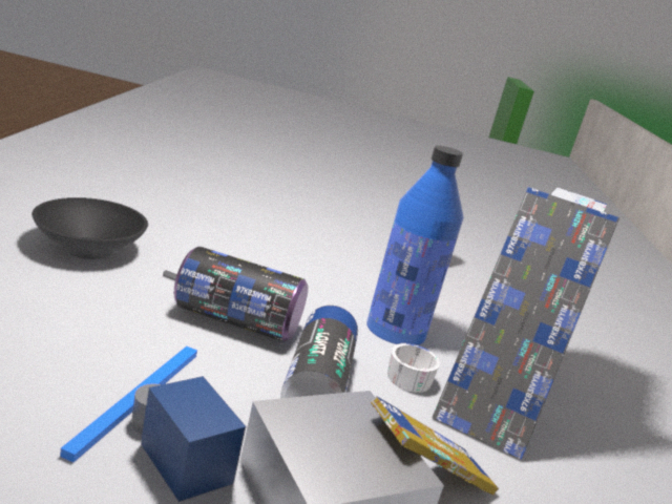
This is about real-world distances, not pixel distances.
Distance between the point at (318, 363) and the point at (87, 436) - 7 in
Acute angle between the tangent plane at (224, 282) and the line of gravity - 35°
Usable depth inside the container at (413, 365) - 1 in
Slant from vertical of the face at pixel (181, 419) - 89°
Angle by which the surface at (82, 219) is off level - 44°
